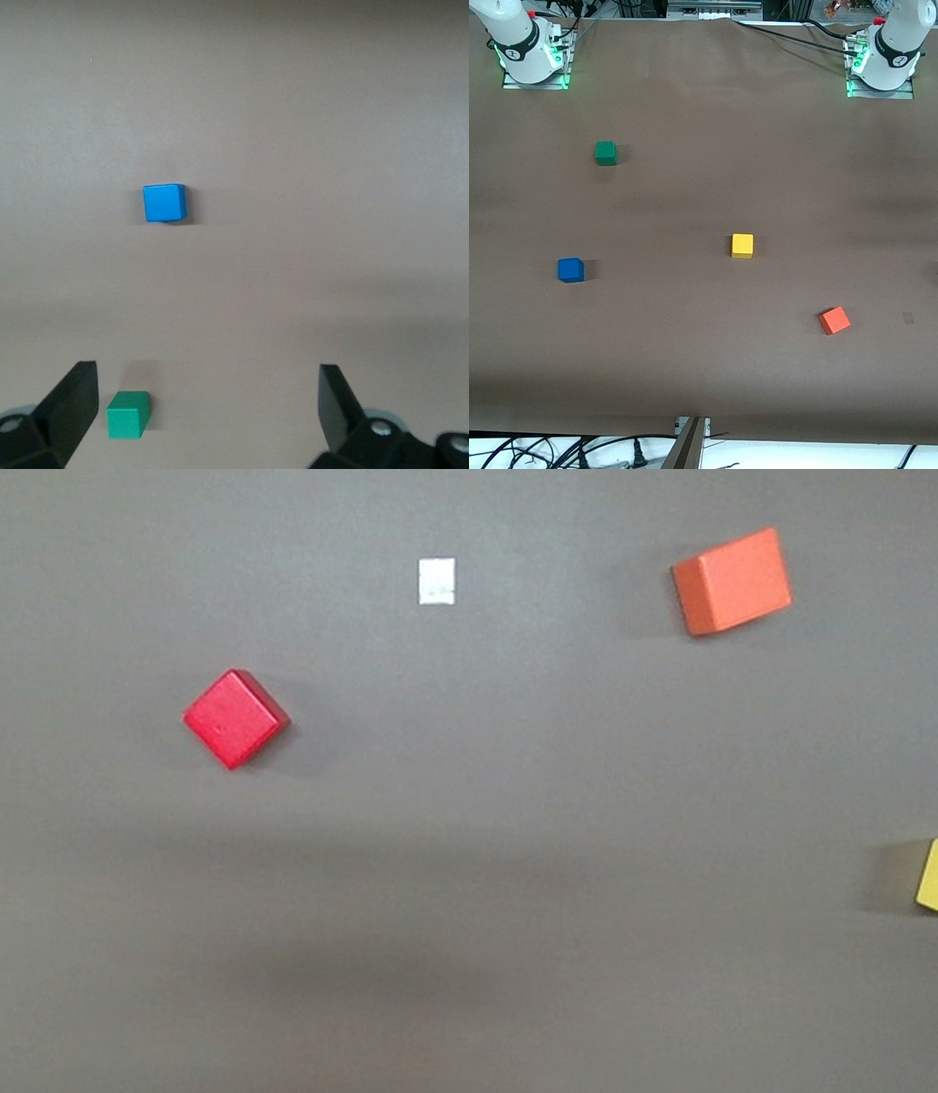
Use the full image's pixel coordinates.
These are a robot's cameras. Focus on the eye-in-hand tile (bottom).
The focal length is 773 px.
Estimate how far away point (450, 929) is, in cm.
59.1
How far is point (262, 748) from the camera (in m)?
0.56
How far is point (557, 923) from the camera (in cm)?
58.7
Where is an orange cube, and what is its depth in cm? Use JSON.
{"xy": [732, 582], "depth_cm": 48.5}
